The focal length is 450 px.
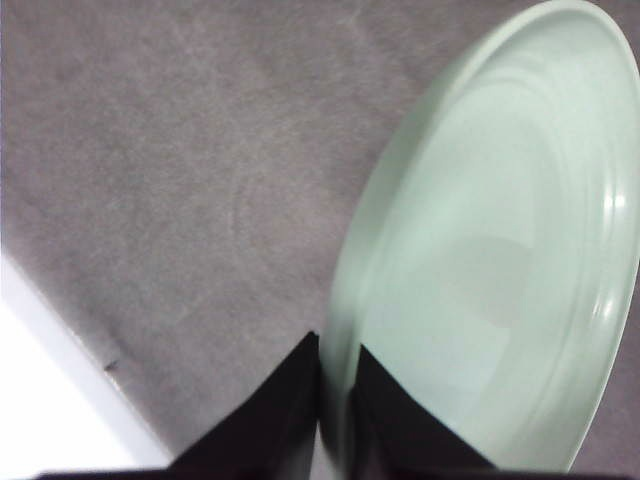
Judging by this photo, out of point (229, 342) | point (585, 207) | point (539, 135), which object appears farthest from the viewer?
point (229, 342)

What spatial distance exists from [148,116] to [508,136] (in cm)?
19.3

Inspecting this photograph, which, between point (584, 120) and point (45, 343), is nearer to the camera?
point (584, 120)

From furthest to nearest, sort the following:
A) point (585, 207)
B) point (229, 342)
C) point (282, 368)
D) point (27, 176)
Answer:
point (229, 342)
point (27, 176)
point (585, 207)
point (282, 368)

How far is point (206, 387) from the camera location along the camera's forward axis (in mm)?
281

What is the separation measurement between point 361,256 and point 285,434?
40 millimetres

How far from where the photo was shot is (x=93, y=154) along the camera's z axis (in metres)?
0.248

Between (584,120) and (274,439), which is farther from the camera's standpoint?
(584,120)

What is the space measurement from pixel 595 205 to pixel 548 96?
0.250ft

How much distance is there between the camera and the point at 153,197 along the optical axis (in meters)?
0.258

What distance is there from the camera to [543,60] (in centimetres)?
14.0

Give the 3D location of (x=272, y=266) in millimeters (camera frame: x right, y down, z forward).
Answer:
(-35, 17, 281)

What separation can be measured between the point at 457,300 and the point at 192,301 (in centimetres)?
16.8

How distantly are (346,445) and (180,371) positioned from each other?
202mm

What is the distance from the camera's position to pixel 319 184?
28.0 cm

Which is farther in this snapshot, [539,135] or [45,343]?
[45,343]

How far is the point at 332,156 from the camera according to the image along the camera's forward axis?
279 millimetres

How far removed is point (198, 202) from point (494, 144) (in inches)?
6.91

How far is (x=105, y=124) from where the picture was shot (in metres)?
0.248

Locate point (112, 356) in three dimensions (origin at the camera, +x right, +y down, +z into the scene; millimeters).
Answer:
(-126, 69, 265)

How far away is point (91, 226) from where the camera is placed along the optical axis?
25.3 centimetres

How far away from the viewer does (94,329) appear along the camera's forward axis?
260 mm

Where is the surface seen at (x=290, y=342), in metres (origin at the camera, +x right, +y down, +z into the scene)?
(-0.025, 0.067, 0.292)
